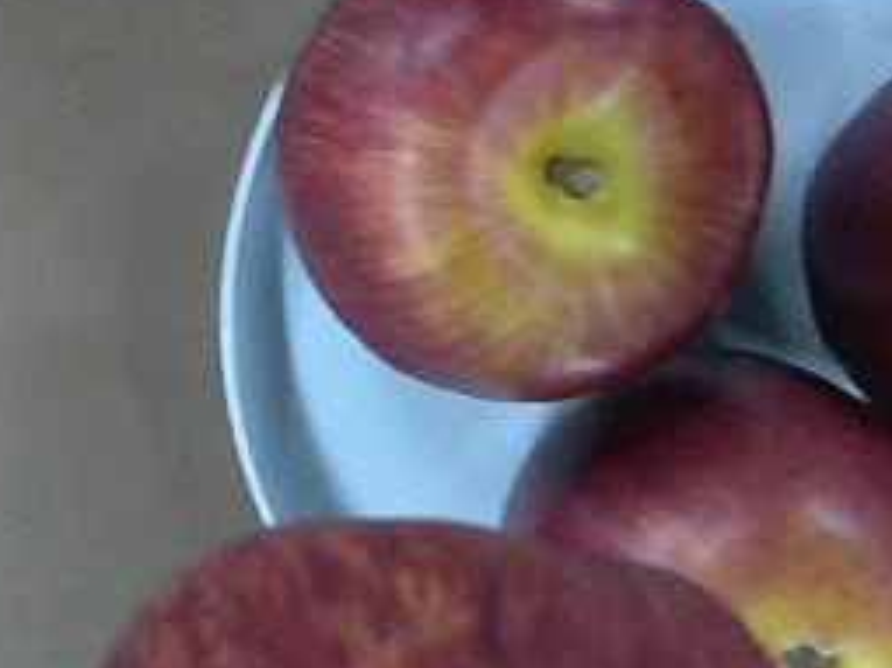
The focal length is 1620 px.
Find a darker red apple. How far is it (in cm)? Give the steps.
Position in the image: (526, 127)
Endpoints: (303, 52), (738, 270)
Apparent size = sqrt((738 - 303)^2 + (270 - 52)^2) = 487 px
Actual size ≈ 7.4 cm
Depth = focal length * actual size / apparent size = 1620 * 7.4 / 487 = 24.6 cm
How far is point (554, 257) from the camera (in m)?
0.237
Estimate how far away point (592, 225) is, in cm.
23.8
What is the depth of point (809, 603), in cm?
24.7
